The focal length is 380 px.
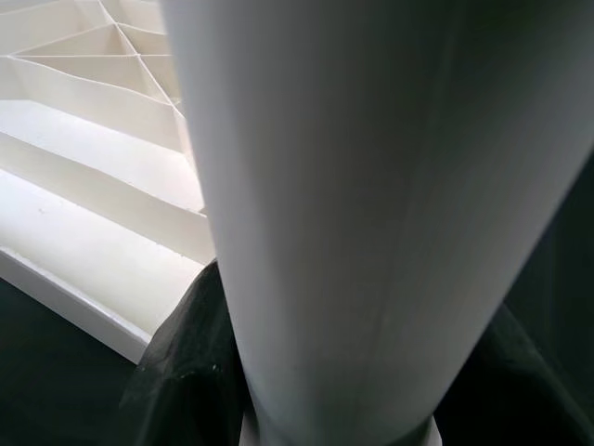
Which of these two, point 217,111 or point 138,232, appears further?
point 138,232

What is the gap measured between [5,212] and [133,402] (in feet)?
0.665

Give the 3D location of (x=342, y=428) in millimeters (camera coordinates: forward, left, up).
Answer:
(59, -7, -33)

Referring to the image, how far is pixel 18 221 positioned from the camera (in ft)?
0.653

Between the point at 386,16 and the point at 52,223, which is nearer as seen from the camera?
the point at 386,16

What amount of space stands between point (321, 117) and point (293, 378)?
0.038 m

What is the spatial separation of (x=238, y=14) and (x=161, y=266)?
164 mm

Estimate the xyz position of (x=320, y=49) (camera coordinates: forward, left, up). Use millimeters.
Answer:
(40, -2, 18)

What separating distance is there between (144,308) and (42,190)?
113mm

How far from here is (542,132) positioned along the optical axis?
45 millimetres

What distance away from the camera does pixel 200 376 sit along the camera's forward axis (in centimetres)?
5.6

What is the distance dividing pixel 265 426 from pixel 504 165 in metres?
0.055

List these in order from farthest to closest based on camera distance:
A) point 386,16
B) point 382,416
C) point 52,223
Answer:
point 52,223
point 382,416
point 386,16

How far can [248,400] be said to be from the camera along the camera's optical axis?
0.213 ft

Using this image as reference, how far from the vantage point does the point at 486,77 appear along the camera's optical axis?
40 mm

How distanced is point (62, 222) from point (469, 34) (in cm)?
21.9

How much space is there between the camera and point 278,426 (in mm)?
62

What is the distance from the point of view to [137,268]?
18.3cm

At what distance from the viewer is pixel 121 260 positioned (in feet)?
0.608

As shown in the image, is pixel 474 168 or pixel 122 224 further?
pixel 122 224

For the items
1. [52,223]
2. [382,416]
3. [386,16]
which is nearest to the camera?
[386,16]

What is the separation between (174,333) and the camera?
61mm

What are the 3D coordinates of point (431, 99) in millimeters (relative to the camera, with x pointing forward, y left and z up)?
(42, -15, 13)
